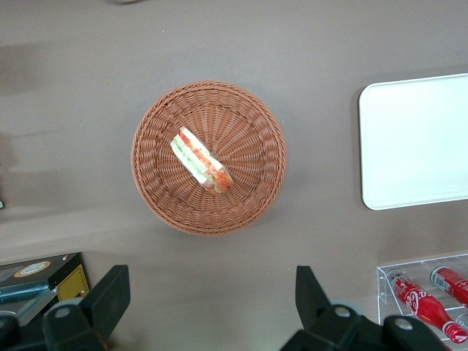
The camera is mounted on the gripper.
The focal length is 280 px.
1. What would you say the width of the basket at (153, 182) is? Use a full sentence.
Side to side, the width of the basket at (153, 182) is about 28.8 cm.
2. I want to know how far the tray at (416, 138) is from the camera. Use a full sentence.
The distance between the lens and the tray at (416, 138) is 59.5 cm.
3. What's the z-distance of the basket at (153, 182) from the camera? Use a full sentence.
The distance from the camera to the basket at (153, 182) is 56.2 cm.
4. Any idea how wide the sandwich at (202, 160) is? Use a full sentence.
Measured across, the sandwich at (202, 160) comes to 4.6 cm.
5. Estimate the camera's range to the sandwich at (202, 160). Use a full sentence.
The distance between the lens and the sandwich at (202, 160) is 48.1 cm.
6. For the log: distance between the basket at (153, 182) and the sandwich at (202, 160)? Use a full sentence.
The distance of the basket at (153, 182) from the sandwich at (202, 160) is about 13.9 cm.
